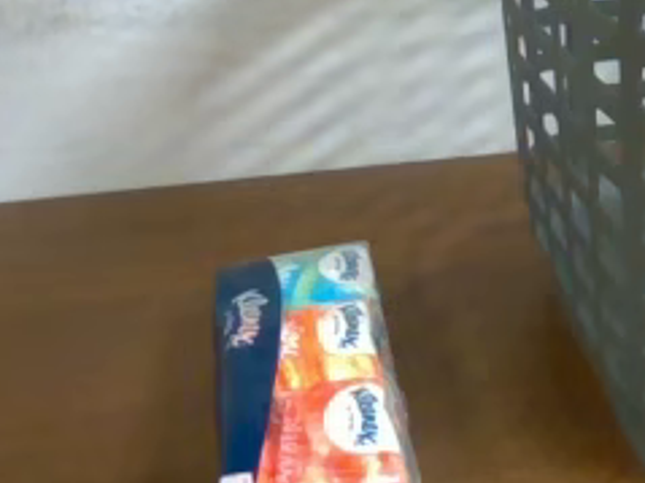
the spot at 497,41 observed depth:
593 millimeters
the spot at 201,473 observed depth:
370 millimeters
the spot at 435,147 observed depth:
630 millimeters
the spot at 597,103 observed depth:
277 millimeters
